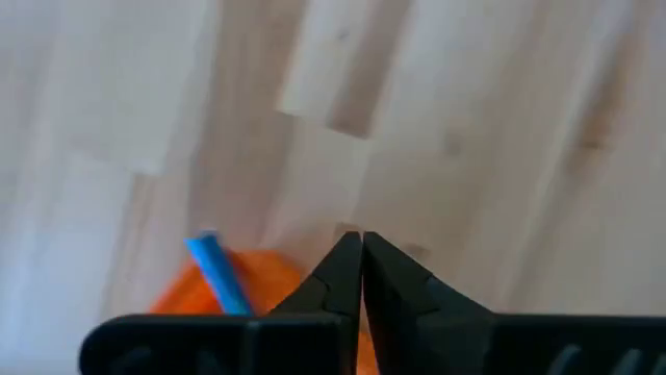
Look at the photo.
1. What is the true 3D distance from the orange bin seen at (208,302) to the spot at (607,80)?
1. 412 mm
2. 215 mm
2. 215 mm
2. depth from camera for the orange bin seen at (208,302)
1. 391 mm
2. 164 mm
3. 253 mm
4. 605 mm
2. 164 mm
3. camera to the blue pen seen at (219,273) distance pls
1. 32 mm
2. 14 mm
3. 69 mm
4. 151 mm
4. 151 mm
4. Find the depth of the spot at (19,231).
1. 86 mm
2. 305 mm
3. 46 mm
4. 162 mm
4. 162 mm
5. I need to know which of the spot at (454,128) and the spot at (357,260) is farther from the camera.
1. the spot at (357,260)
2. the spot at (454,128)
2. the spot at (454,128)
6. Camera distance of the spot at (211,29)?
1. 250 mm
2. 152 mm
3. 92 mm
2. 152 mm
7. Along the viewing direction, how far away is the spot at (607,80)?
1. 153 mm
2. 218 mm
1. 153 mm
